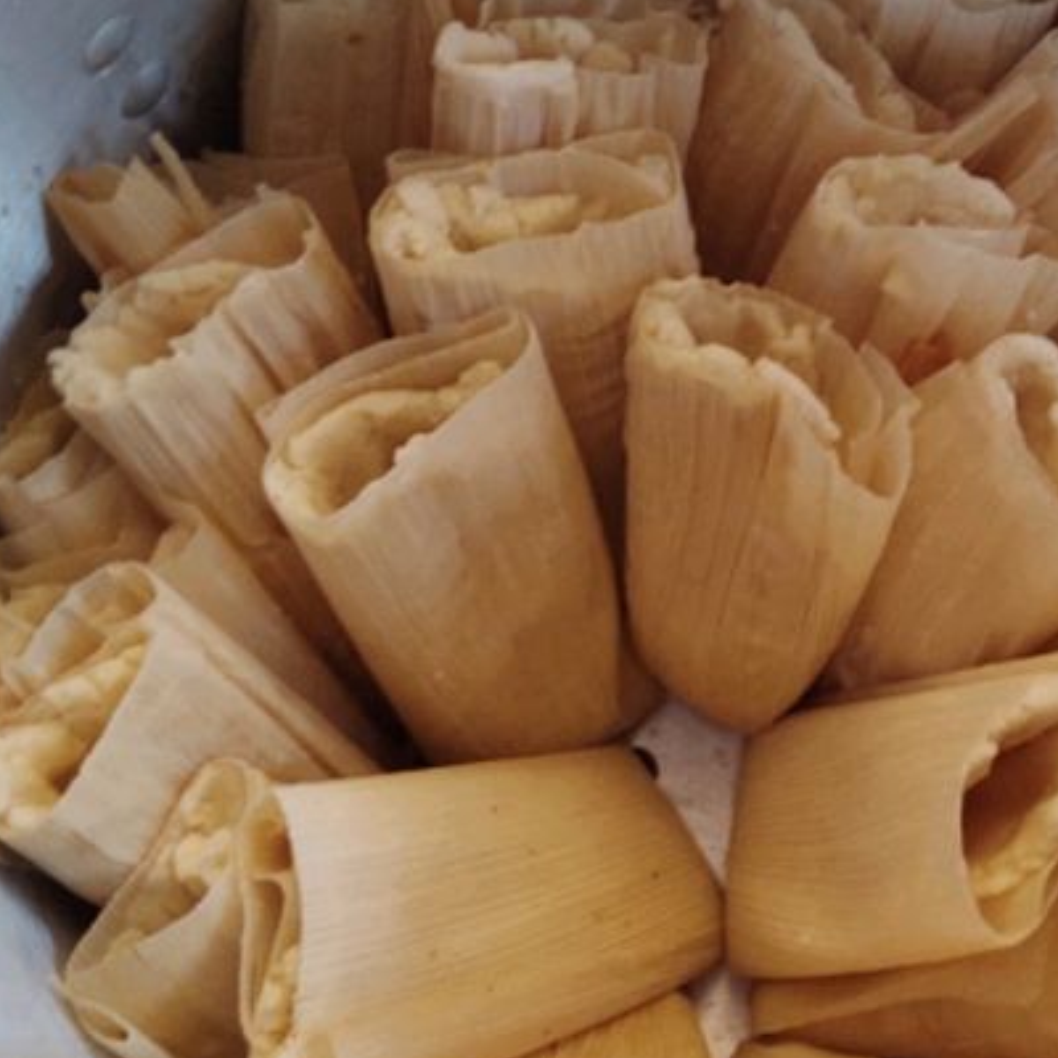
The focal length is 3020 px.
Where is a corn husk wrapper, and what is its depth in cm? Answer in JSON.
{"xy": [453, 924], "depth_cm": 68.0}
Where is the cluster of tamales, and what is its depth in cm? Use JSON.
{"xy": [818, 519], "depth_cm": 69.0}
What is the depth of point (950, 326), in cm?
72.3
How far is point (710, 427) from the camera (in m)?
0.69
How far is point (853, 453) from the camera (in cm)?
69.0
